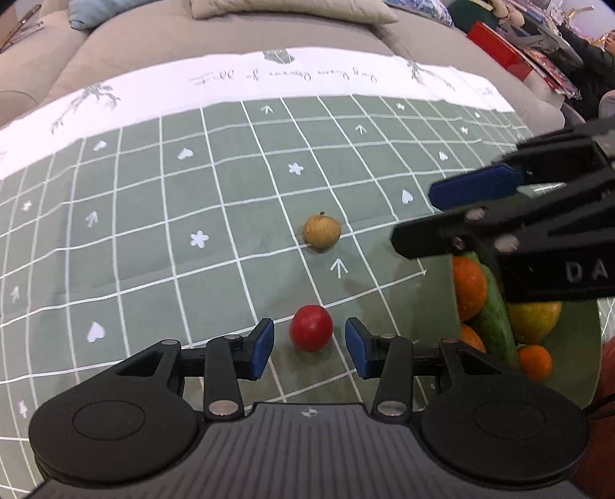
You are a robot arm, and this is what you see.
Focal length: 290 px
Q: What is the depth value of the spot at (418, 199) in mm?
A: 260 mm
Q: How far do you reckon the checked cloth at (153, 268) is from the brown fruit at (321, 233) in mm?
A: 124 mm
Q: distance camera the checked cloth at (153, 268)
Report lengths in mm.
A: 184 mm
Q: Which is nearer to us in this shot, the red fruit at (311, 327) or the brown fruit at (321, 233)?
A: the red fruit
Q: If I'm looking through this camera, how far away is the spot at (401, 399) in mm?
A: 63 mm
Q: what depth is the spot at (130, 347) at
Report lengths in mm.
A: 157 mm
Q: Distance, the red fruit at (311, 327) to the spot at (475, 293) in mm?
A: 105 mm
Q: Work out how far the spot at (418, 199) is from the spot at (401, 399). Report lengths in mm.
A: 232 mm
